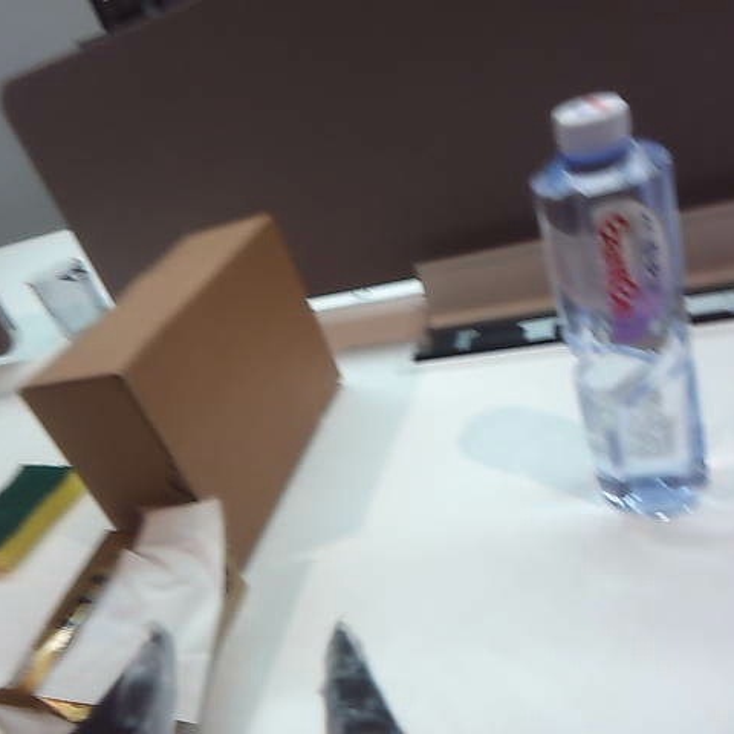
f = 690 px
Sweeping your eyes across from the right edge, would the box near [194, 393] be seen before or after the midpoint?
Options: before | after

after

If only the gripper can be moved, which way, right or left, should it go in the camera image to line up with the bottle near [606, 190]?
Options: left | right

right

